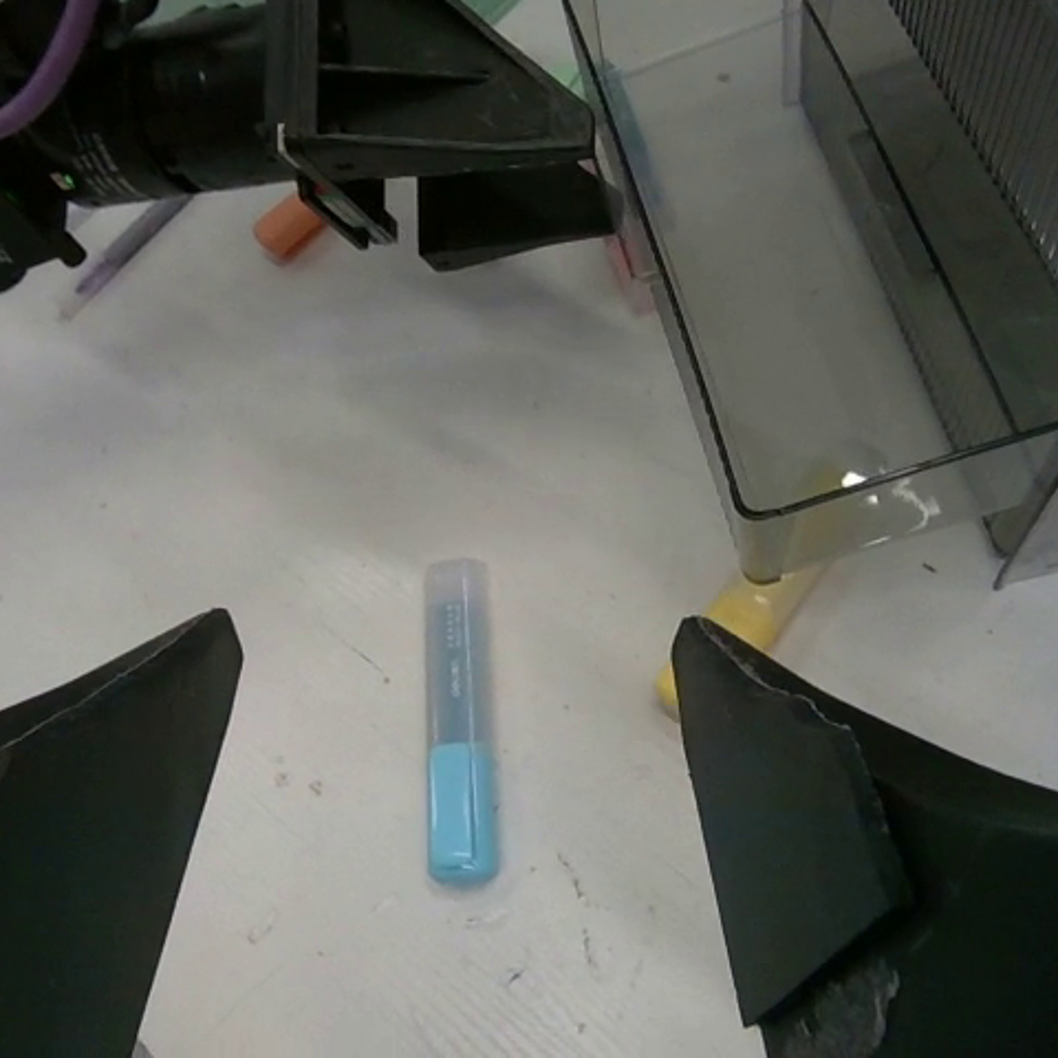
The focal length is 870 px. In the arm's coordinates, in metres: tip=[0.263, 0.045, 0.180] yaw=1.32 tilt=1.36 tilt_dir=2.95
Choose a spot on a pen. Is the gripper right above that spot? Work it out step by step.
Pen: at (115, 254)
Going straight down, the gripper lands at: (599, 803)
Error right in the picture ≈ -0.265 m
Error up in the picture ≈ 0.316 m
Picture right, in the arm's axes = (cos(yaw), sin(yaw)) = (cos(1.32), sin(1.32)) = (0.248, 0.969)
Picture up, in the arm's axes = (-sin(yaw), cos(yaw)) = (-0.969, 0.248)
Move = error right × picture right + error up × picture up = -0.265 × (0.248, 0.969) + 0.316 × (-0.969, 0.248) = (-0.372, -0.178) m
New position = tip + move = (0.263, 0.045) + (-0.372, -0.178) = (-0.109, -0.133) m
Distance to move = √((-0.372)² + (-0.178)²) = 0.412 m
Lined up (within 0.02 m)? 0.412 ≥ 0.02, so no
